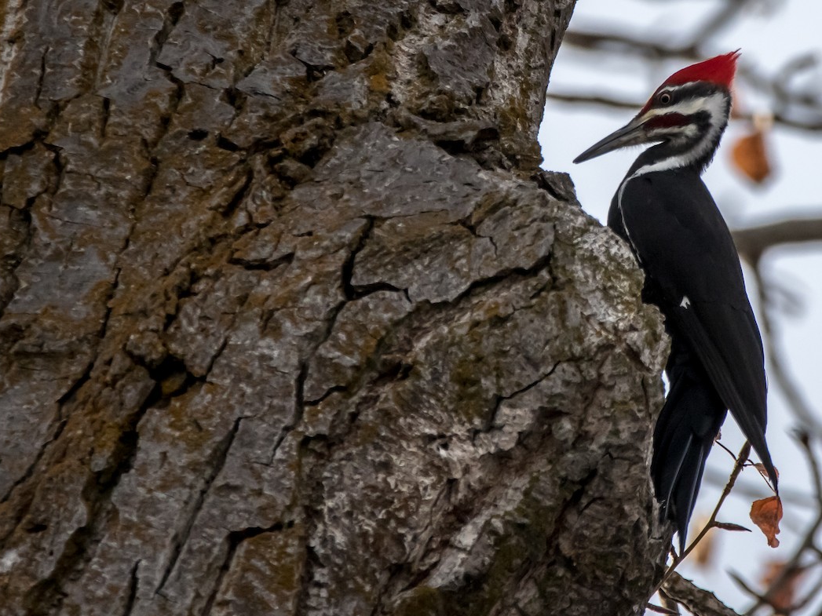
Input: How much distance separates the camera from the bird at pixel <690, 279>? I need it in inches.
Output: about 49.8 in
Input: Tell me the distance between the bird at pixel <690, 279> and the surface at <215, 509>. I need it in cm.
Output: about 60.3 cm
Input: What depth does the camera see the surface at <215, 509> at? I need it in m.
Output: about 0.795 m
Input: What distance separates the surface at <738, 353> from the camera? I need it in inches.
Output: about 47.9 in
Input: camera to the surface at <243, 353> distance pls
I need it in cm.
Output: about 82.5 cm
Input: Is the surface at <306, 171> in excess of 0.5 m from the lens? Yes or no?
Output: yes
